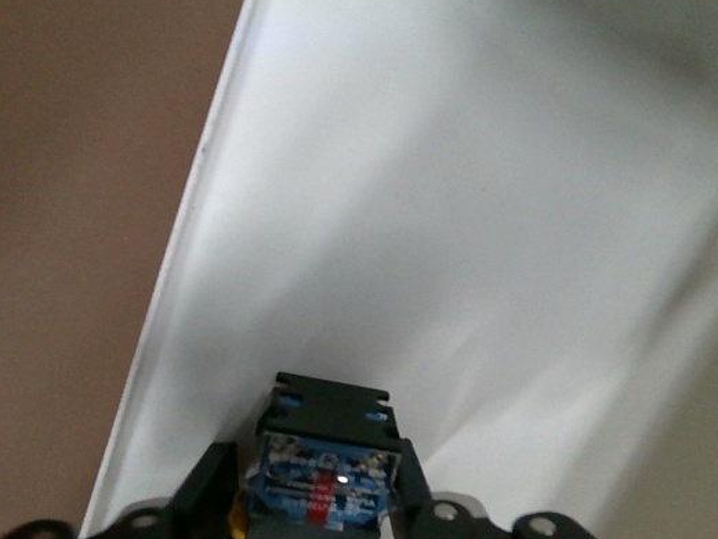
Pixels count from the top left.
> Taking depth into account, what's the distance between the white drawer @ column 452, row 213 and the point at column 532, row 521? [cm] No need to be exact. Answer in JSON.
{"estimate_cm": 8}
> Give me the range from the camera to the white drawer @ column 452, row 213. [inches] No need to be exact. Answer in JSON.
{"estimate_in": 6}
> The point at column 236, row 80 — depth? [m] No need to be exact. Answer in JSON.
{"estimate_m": 0.12}
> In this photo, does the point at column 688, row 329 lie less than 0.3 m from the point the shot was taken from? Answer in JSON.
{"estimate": true}
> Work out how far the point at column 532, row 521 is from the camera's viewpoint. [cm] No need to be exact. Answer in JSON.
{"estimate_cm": 11}
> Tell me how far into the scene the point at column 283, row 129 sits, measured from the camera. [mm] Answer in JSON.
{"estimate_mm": 128}
